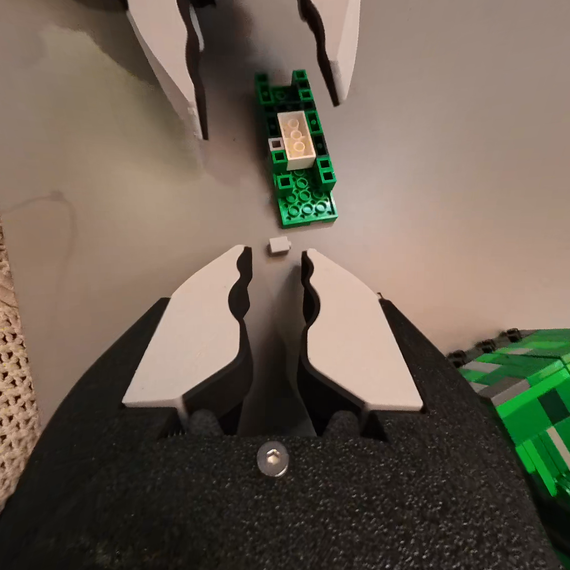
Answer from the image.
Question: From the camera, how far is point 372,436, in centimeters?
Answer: 6.6 centimeters.

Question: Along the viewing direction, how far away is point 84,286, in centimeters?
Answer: 13.8 centimeters.

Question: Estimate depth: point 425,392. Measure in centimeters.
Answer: 6.7 centimeters.

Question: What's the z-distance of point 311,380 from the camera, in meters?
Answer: 0.072 meters.

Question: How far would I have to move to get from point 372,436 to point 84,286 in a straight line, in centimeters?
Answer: 14.9 centimeters.

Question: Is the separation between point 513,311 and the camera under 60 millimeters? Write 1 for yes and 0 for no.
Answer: 0

